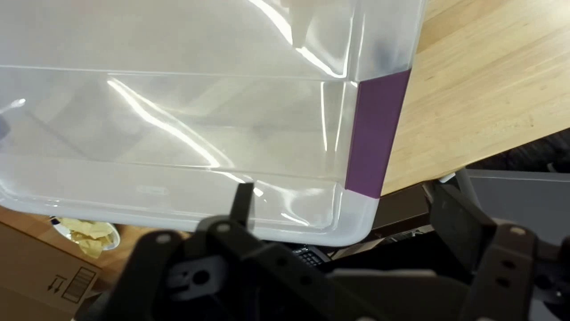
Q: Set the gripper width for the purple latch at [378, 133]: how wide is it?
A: Roughly 3.0 cm
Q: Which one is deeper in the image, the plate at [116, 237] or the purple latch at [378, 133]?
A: The plate
